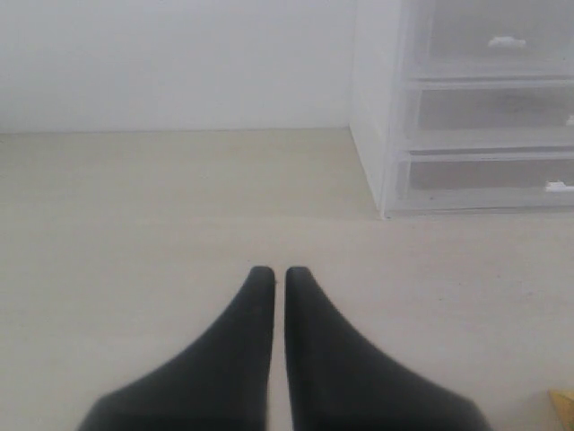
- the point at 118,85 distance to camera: 25.8 inches
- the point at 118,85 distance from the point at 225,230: 13.0 inches
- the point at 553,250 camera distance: 16.8 inches
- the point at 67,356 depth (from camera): 13.2 inches
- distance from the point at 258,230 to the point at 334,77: 11.6 inches
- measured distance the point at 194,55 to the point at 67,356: 17.2 inches
